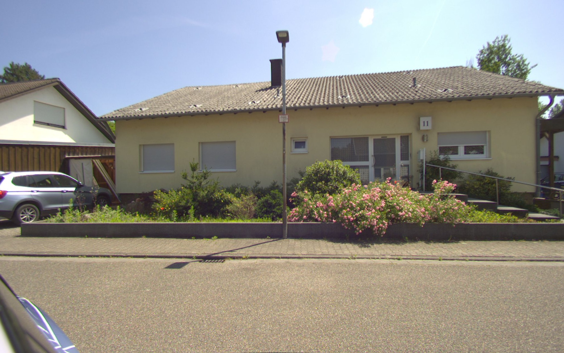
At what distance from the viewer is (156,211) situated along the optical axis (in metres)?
9.64

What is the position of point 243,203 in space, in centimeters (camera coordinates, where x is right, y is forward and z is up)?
(-103, 895, -83)

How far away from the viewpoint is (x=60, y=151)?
13.6 m

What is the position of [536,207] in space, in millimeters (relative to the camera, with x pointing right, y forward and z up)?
(7588, 8578, -907)

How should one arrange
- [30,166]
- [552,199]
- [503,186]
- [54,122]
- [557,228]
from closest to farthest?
1. [557,228]
2. [503,186]
3. [552,199]
4. [30,166]
5. [54,122]

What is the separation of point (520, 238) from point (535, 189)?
4568 mm

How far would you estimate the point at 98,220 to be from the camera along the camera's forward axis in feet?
26.8

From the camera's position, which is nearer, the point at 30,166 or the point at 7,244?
the point at 7,244

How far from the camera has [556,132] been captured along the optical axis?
1080 cm

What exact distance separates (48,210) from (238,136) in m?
6.94

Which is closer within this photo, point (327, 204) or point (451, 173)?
point (327, 204)

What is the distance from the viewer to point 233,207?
865 centimetres

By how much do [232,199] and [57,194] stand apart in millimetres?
6181

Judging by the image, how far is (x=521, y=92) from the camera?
9.28 m

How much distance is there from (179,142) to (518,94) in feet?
40.0

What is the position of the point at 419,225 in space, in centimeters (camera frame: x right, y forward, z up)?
(336, 693, -116)

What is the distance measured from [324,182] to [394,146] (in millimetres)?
4530

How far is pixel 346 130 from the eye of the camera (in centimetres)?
1100

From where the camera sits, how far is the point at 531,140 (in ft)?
32.4

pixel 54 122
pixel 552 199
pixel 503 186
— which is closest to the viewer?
pixel 503 186

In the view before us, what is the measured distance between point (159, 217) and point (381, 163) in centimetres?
812

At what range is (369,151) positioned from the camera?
36.8 feet
